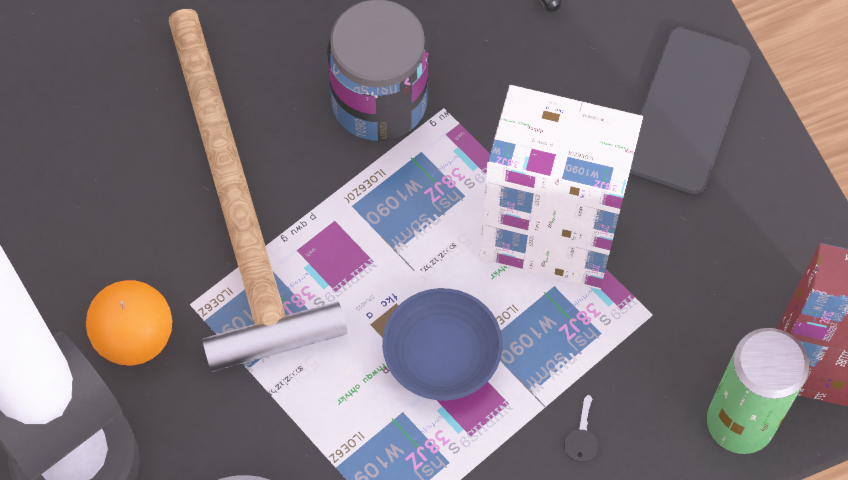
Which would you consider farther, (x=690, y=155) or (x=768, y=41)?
(x=768, y=41)

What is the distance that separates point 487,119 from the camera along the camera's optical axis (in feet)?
4.843

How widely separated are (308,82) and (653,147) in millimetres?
294

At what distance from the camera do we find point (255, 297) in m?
1.381

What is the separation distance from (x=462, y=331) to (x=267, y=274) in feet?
0.524

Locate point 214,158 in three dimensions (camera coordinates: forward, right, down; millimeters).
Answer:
(1432, -170, -66)

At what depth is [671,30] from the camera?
1506 mm

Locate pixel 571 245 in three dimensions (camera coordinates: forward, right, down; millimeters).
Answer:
(1352, 113, 4)

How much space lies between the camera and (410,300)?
4.539 ft

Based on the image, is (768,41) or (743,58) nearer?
(743,58)

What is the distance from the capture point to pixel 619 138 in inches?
50.19

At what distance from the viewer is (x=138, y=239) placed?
142.7 cm

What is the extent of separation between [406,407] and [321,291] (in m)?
0.119

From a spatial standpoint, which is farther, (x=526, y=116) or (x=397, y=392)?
(x=397, y=392)

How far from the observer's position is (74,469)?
1275 millimetres

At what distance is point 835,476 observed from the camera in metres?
2.025

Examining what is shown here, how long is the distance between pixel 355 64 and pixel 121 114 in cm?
22.3
